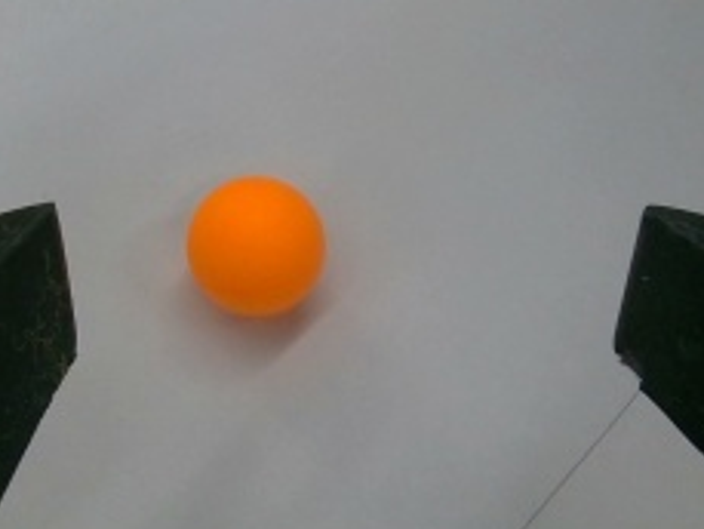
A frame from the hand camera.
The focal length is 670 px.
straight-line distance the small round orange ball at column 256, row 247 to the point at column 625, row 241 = 141 mm
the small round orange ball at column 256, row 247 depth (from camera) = 178 mm
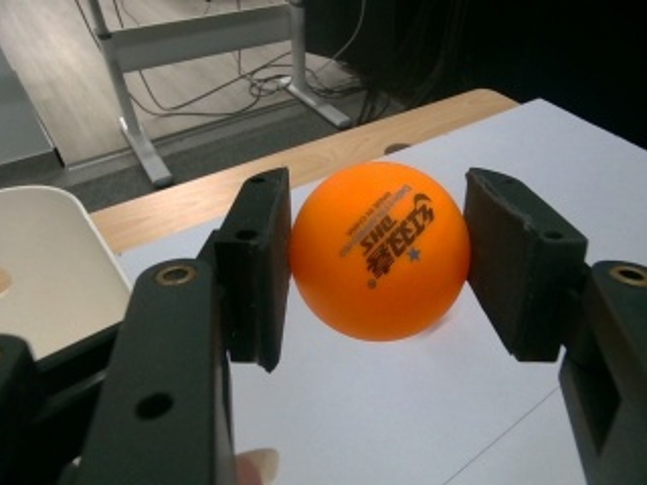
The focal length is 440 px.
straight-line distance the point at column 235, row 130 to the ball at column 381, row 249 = 1920 mm
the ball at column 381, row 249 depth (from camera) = 99 mm
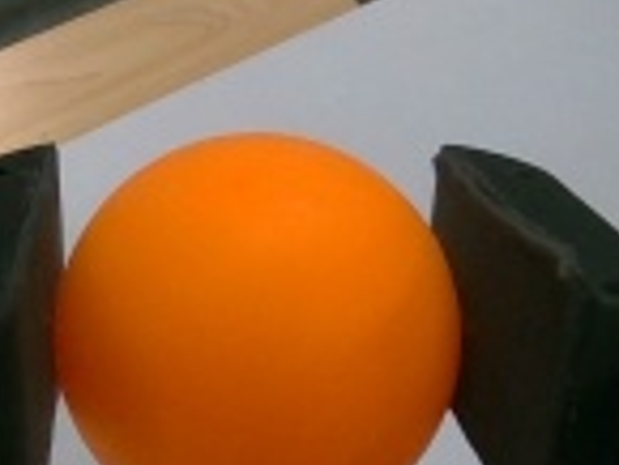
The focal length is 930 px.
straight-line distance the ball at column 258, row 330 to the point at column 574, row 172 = 359 mm
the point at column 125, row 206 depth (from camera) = 104 mm
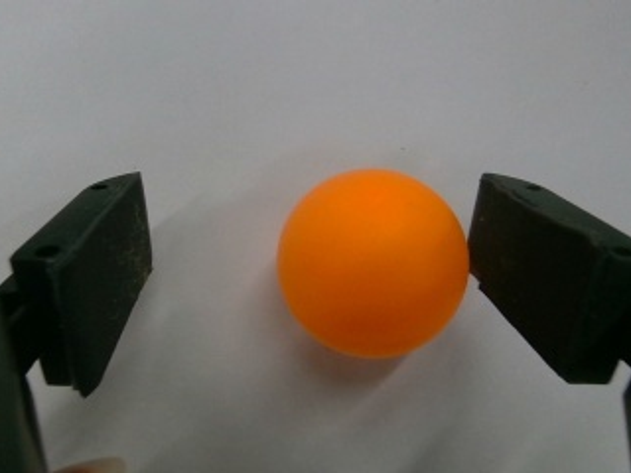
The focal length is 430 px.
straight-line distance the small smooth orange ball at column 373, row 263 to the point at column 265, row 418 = 49 mm
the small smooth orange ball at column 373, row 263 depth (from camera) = 78 mm
